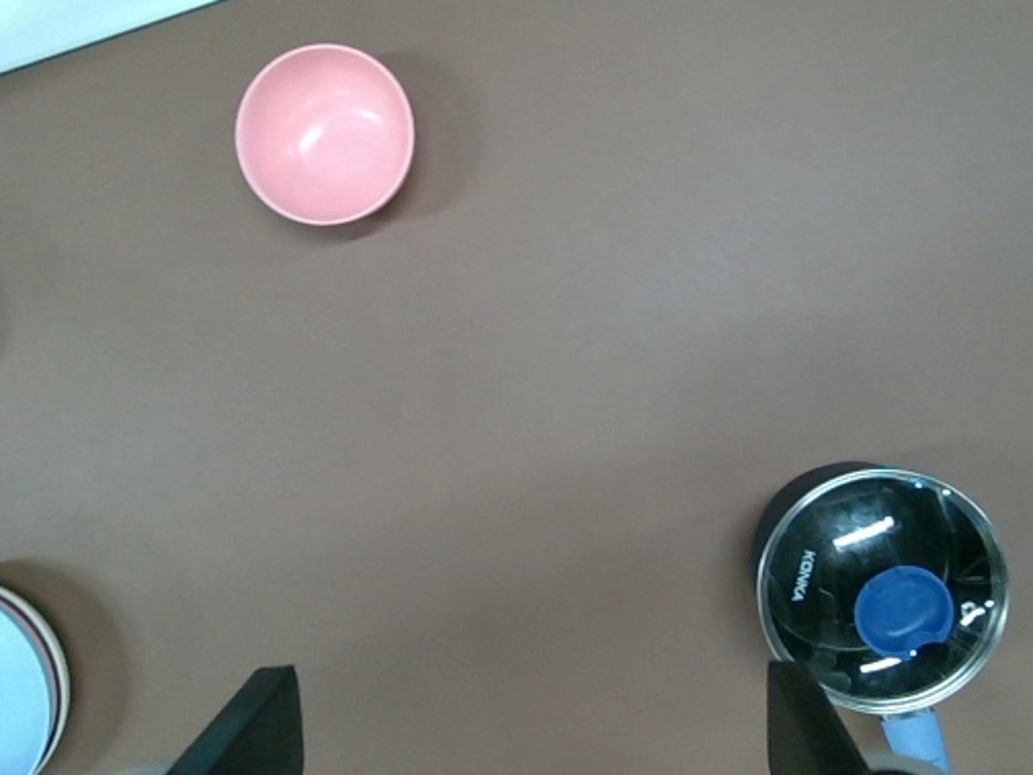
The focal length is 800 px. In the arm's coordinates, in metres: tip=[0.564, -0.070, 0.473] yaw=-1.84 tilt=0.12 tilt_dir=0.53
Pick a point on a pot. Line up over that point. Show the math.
Pot: at (886, 593)
Going straight down, the gripper lands at: (621, 445)
Error right in the image ≈ 0.173 m
Error up in the image ≈ -0.083 m
Image right, in the arm's axes = (cos(yaw), sin(yaw)) = (cos(-1.84), sin(-1.84)) = (-0.266, -0.964)
Image up, in the arm's axes = (-sin(yaw), cos(yaw)) = (0.964, -0.266)
Move = error right * image right + error up * image up = 0.173 * (-0.266, -0.964) + (-0.083) * (0.964, -0.266) = (-0.126, -0.145) m
New position = tip + move = (0.564, -0.070) + (-0.126, -0.145) = (0.438, -0.215) m
Length of the move = sqrt((-0.126)^2 + (-0.145)^2) = 0.192 m
Lined up already (within 0.02 m)? 0.192 >= 0.02, so no
